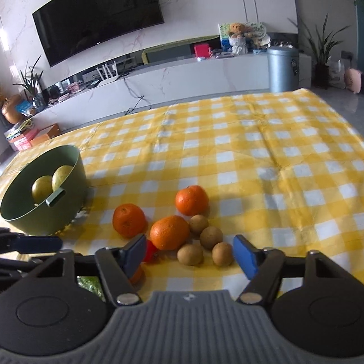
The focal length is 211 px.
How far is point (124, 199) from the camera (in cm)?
33.5
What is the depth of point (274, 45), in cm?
142.5
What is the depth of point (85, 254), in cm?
27.0
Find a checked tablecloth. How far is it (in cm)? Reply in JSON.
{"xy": [277, 156], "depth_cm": 33.9}
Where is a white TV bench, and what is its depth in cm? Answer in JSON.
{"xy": [193, 76], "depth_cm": 154.1}
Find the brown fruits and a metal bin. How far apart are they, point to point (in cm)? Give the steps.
Brown fruits: at (211, 237), depth ≈ 23.5 cm
Metal bin: at (282, 69), depth ≈ 122.8 cm
Difference across the image ≈ 112.3 cm
Depth difference = 122.8 − 23.5 = 99.3 cm
Distance = √(difference across the image² + depth difference²) = √(112.3² + 99.3²) = 149.9 cm
